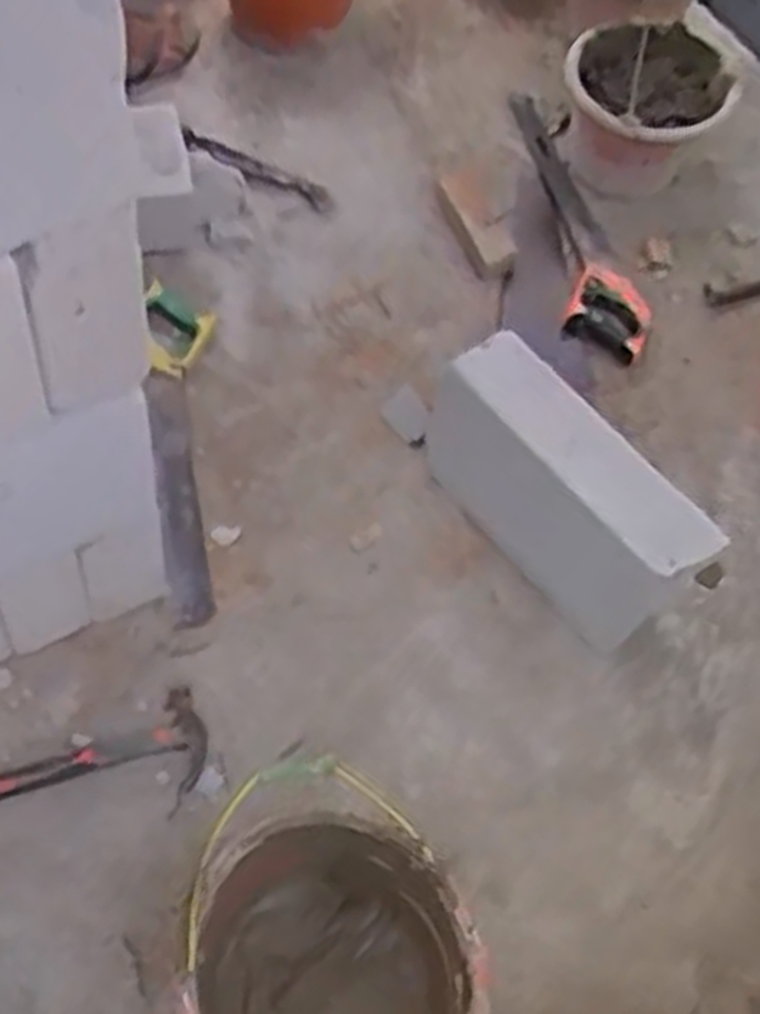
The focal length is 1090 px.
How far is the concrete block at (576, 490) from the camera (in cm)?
123.1
